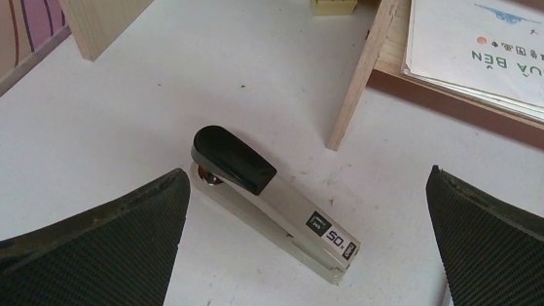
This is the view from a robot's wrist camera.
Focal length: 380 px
how much left or right till im lined up with the stapler located at x=230, y=172
Tell me briefly. Looks like 56mm to the left.
Robot, how far forward along the tool axis is the stapler located at x=230, y=172 from your fingertips? Tell me briefly. I'd say 69mm.
